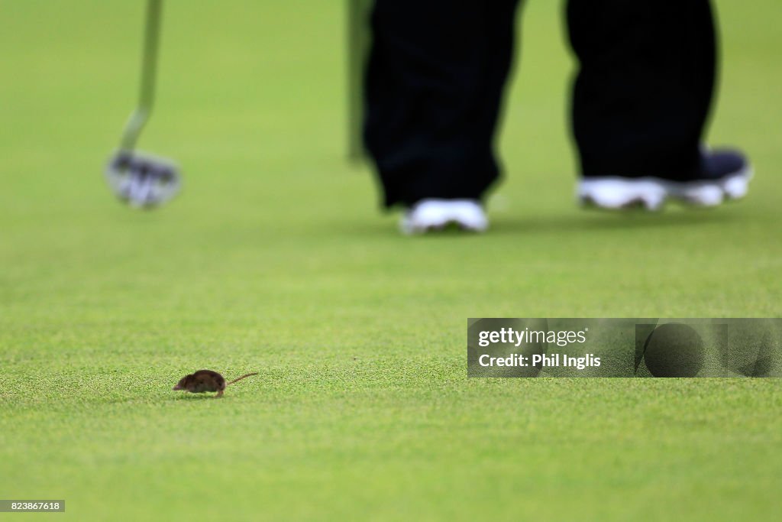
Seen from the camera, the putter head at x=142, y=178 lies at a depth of 3.23 m.
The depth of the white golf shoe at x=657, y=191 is 2.93 m.
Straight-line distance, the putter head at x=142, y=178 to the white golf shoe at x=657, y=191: 0.85 m.
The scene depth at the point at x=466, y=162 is 2.78 m.
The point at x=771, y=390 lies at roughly 1.64 m from the camera.
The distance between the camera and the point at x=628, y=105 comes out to 2.92 m.
